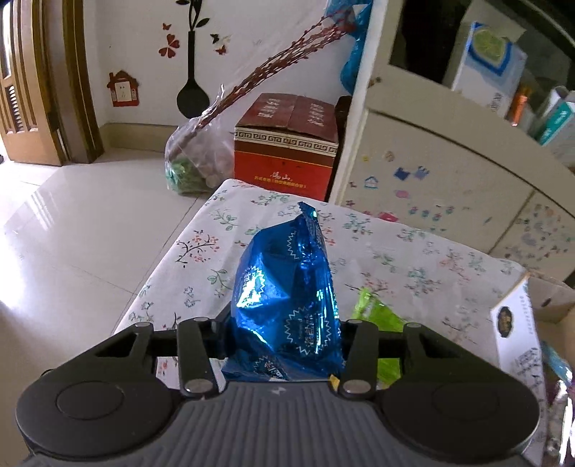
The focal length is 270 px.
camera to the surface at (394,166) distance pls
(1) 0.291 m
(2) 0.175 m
(1)
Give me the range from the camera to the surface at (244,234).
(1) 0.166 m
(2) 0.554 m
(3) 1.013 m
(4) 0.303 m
(4)
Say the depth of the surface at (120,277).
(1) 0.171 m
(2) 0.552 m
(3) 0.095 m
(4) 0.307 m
(2)
